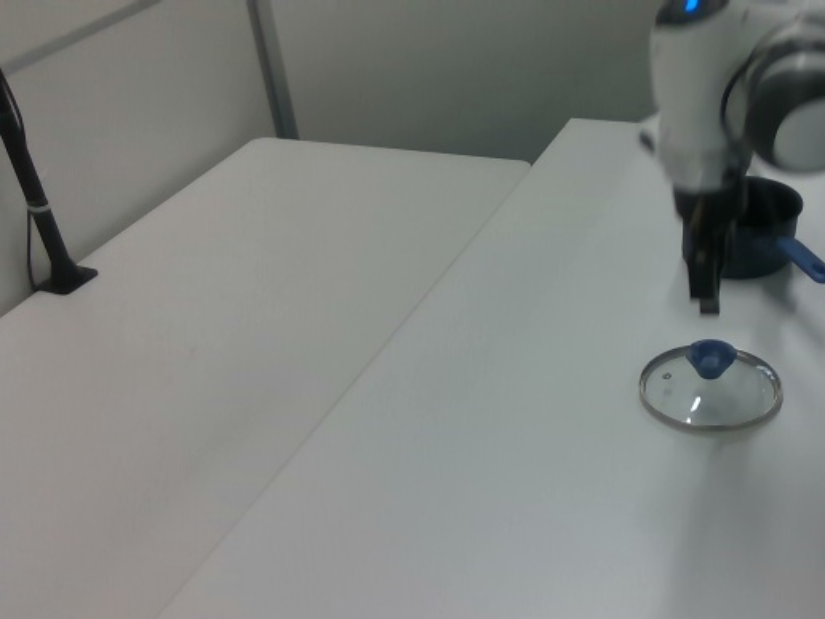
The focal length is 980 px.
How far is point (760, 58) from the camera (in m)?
0.85
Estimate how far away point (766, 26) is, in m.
0.85
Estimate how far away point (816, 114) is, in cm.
79.0
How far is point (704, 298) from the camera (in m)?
1.02
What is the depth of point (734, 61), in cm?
86.4
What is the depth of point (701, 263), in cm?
99.5
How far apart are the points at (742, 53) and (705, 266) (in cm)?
21.6
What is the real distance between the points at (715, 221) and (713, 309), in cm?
11.0
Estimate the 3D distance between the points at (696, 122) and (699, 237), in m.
0.14
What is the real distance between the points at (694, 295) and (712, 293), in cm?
1.9
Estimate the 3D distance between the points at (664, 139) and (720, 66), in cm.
10.1
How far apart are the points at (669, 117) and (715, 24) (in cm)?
10.4
